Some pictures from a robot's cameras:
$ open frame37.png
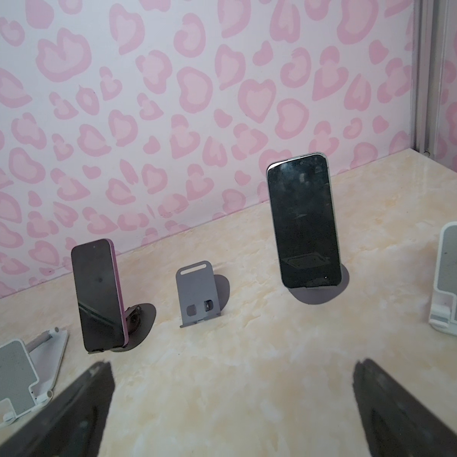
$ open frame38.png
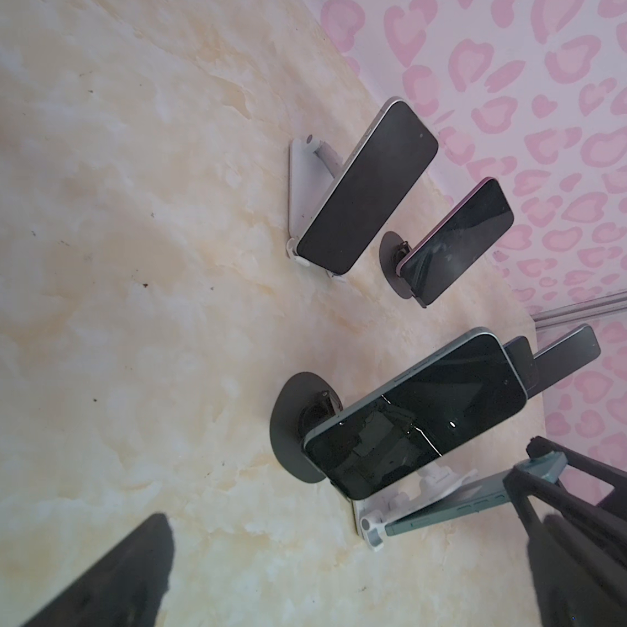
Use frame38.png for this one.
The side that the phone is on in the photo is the right.
